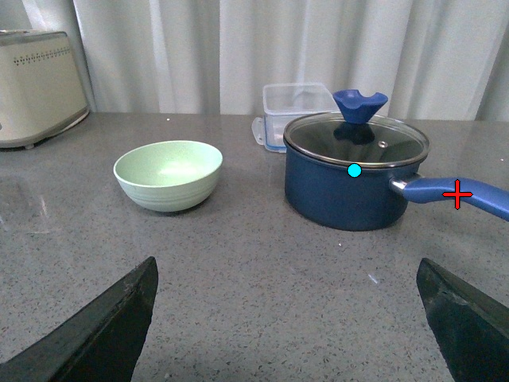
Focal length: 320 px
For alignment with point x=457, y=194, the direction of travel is right.
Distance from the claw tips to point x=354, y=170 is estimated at 0.244 meters.
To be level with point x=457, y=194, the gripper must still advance 0.162 meters.
